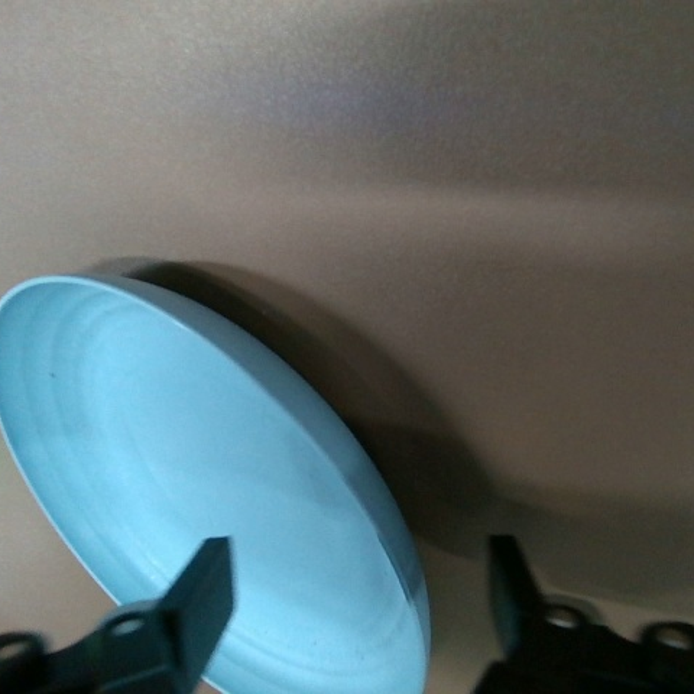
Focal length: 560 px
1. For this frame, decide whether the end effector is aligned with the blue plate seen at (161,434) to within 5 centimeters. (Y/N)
N.
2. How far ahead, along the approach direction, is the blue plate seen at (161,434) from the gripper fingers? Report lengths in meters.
~0.068 meters.
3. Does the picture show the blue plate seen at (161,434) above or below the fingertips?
Above.
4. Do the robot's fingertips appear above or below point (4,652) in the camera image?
Above.
